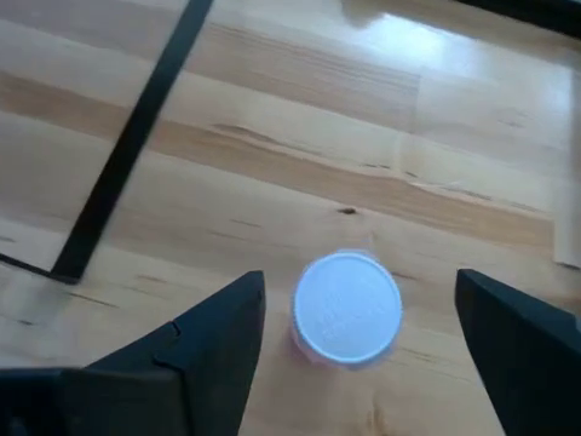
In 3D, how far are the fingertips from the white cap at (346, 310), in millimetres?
17 millimeters
